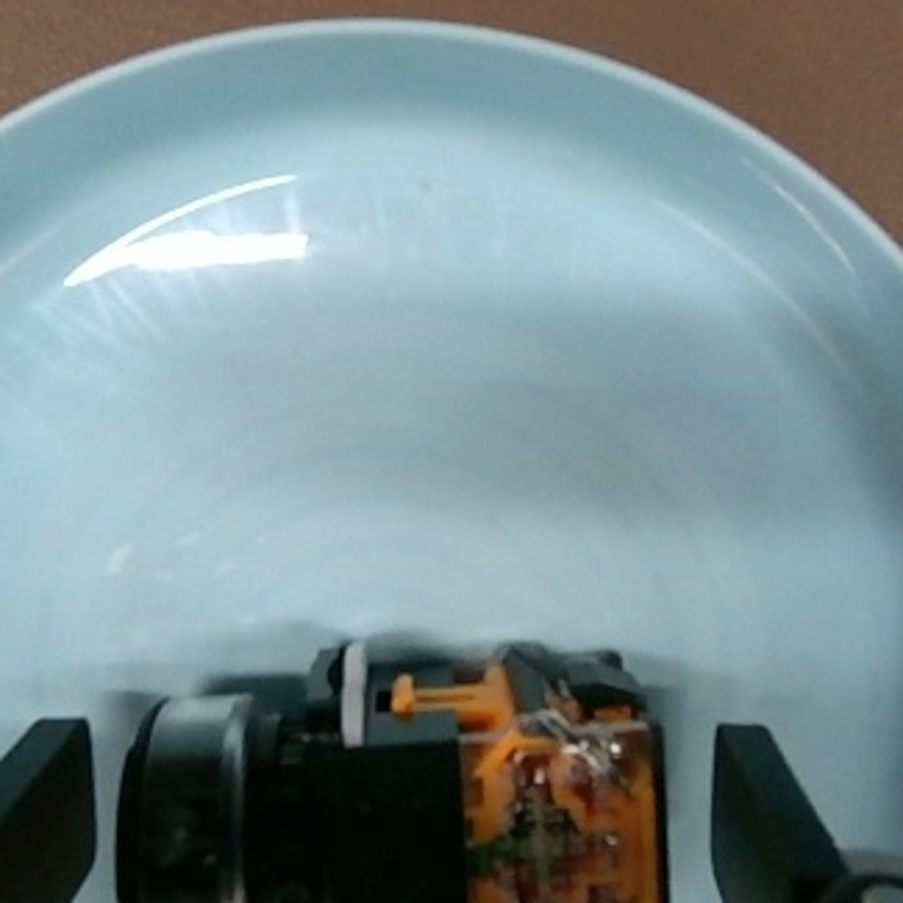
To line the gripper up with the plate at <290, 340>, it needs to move 1.5 cm to the left.
